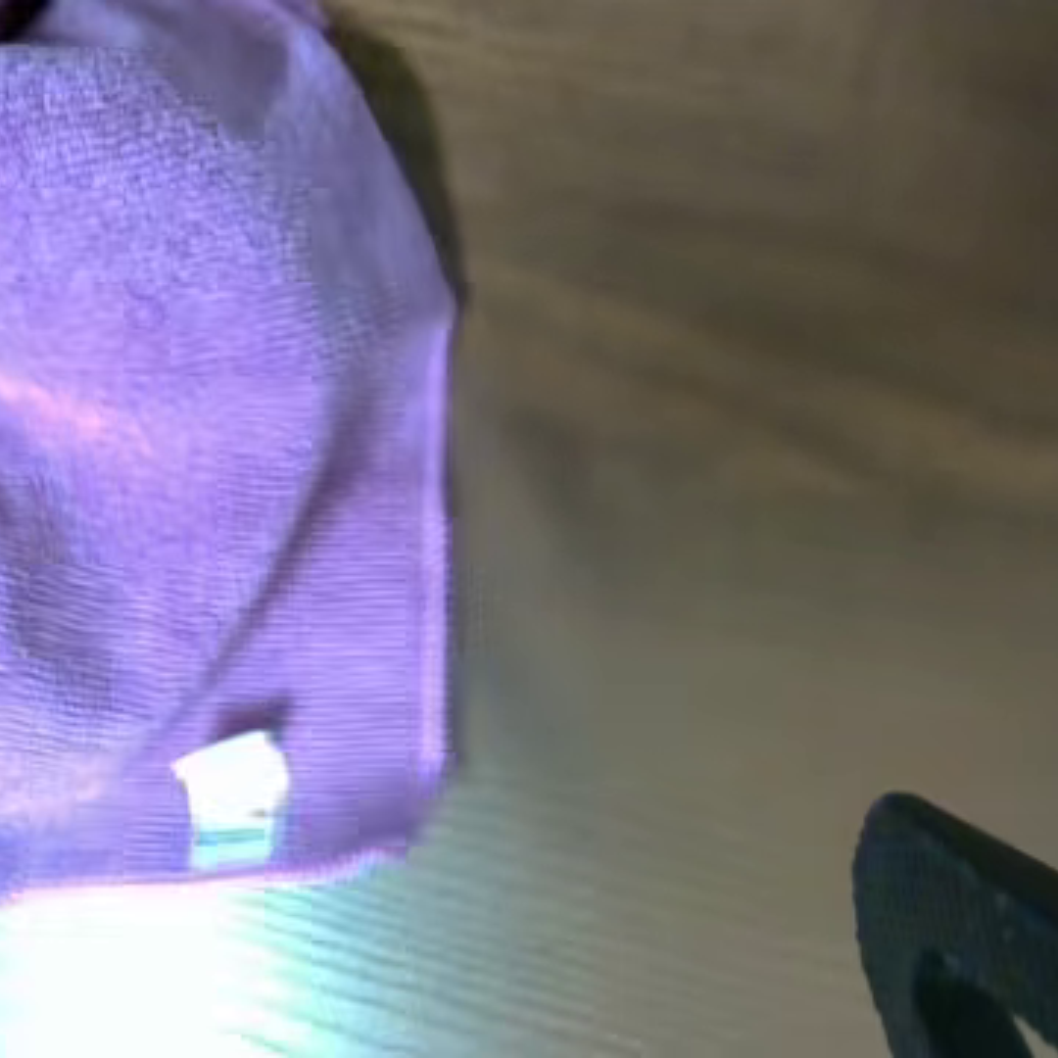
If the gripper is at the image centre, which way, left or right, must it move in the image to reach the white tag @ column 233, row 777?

left

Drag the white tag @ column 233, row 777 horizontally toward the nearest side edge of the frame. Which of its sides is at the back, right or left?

right

